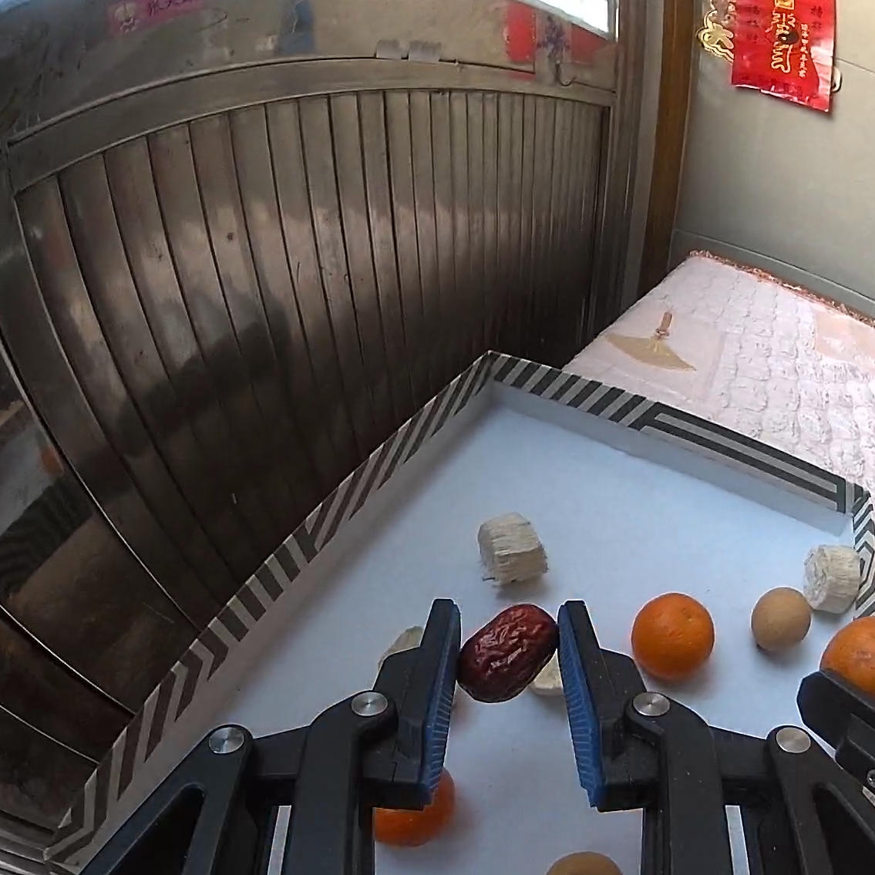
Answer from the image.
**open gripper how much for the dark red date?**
18 millimeters

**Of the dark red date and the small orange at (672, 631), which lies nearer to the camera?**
The dark red date

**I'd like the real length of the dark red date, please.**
28 millimeters

